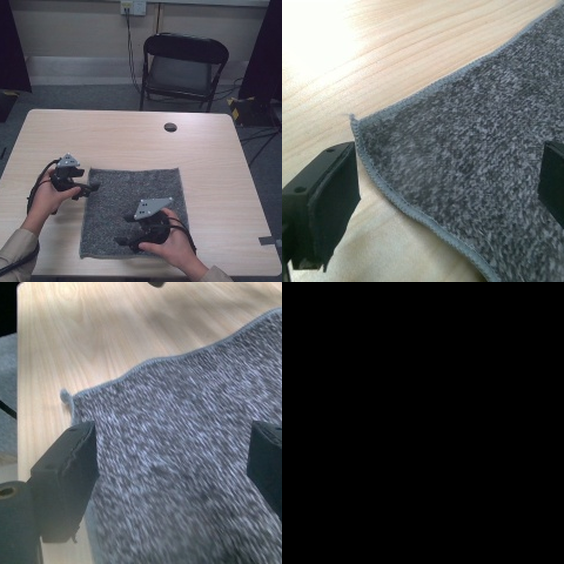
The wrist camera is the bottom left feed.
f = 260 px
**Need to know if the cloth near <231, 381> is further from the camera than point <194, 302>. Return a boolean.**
false

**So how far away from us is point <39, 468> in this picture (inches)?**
2.8 in or so.

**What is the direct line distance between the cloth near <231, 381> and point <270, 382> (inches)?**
1.0 in or so.

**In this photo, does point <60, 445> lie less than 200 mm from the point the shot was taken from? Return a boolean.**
true

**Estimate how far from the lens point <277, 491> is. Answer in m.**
Roughly 0.081 m.

